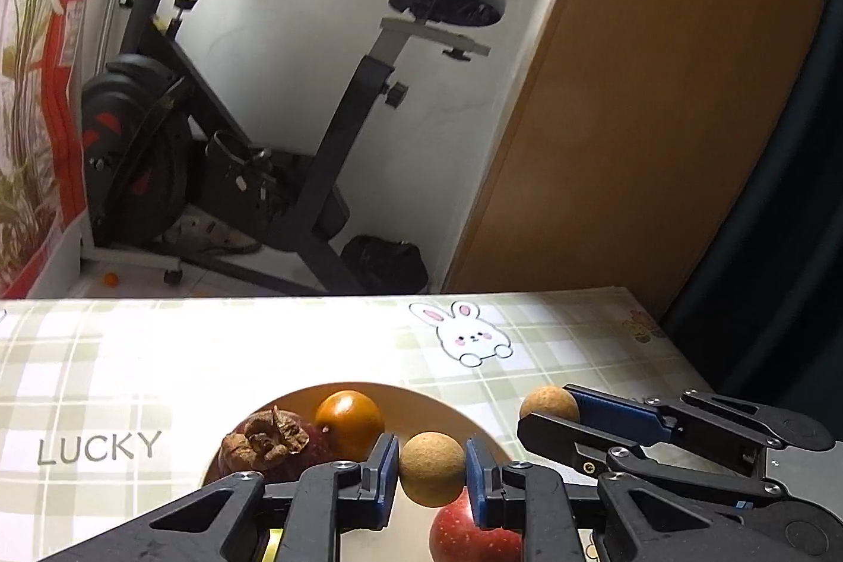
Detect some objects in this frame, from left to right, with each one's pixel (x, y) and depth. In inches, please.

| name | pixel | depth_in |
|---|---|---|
| orange fruit | [351, 423] | 9.7 |
| black bag | [382, 267] | 44.8 |
| yellow fruit | [432, 464] | 5.6 |

